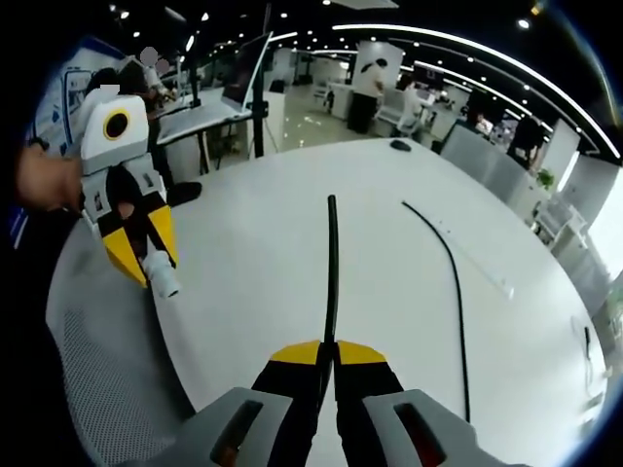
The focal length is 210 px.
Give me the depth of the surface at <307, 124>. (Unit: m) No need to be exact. Its depth is about 3.14 meters.
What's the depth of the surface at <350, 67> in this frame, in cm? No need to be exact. Depth: 375 centimeters.
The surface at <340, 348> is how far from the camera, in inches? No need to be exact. 4 inches.
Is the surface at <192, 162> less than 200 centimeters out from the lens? yes
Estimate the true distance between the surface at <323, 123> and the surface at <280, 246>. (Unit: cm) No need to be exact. roughly 366 centimeters
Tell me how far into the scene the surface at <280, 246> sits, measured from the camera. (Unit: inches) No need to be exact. Estimated at 14 inches.
